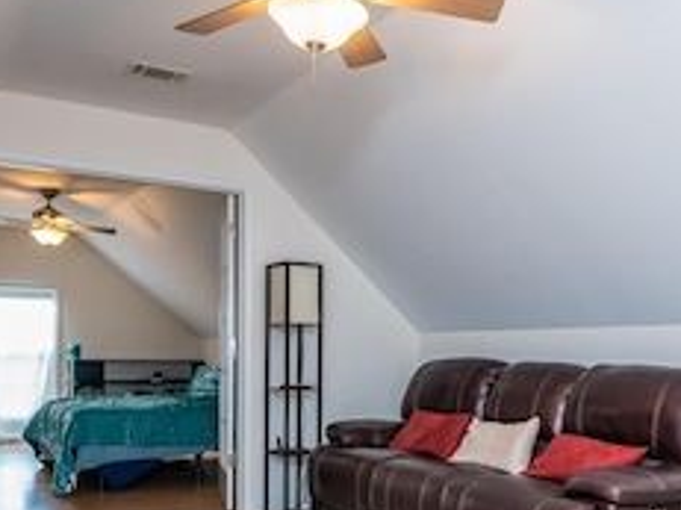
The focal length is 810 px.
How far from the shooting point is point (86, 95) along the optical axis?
475cm

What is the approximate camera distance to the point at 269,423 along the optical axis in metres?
5.22

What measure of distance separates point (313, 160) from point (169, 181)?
0.91 meters

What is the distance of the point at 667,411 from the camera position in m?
3.44

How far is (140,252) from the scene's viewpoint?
28.4 ft

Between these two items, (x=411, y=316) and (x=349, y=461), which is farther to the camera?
(x=411, y=316)

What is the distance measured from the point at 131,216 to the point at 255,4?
18.3 feet

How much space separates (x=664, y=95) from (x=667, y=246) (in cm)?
82

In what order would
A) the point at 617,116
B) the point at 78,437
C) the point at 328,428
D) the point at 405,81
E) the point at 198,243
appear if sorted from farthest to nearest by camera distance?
the point at 198,243 → the point at 78,437 → the point at 328,428 → the point at 405,81 → the point at 617,116

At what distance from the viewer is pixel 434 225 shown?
181 inches

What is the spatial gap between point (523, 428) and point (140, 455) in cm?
323

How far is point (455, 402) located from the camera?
4.66m

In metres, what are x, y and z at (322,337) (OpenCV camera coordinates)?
(-0.11, 0.58, 5.36)

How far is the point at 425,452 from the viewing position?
4.38 m

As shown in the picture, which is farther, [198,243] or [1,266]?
[1,266]

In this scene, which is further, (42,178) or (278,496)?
(42,178)

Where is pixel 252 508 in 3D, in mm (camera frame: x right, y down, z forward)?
(-570, 1657, 5038)

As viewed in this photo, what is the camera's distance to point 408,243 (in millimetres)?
4936

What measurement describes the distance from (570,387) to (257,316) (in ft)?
6.96

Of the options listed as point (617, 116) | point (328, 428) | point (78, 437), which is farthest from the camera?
point (78, 437)

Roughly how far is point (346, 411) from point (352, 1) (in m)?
3.48

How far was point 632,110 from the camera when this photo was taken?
10.2 ft

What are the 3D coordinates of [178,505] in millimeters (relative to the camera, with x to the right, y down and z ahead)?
(-1121, 1755, 5414)
